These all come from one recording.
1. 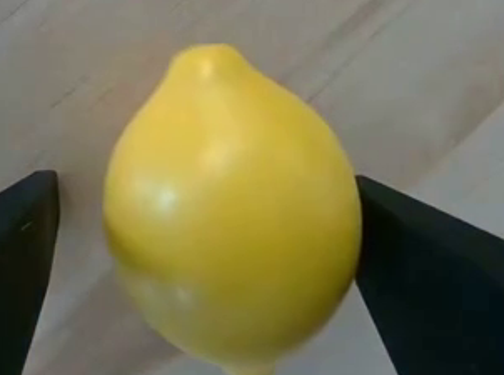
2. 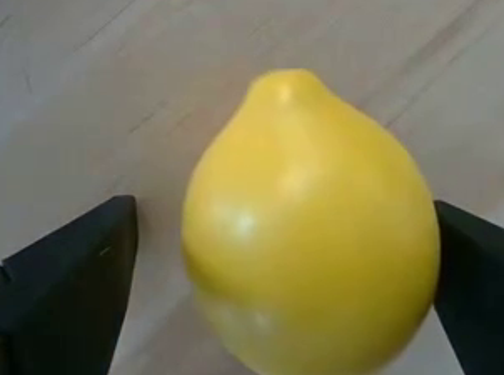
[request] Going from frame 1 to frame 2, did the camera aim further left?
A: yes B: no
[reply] A: yes
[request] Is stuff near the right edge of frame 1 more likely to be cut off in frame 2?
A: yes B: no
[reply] A: yes
